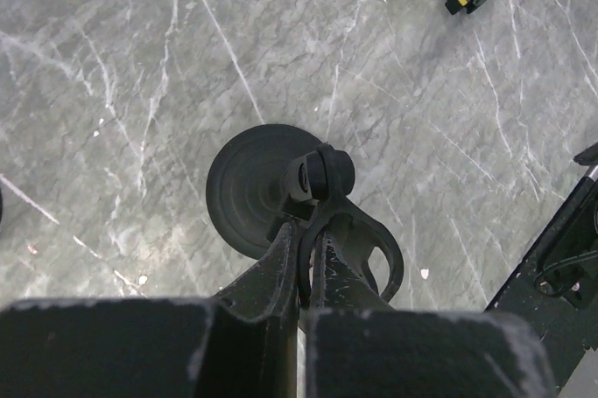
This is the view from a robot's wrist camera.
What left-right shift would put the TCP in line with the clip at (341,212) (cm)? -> 1.1 centimeters to the right.
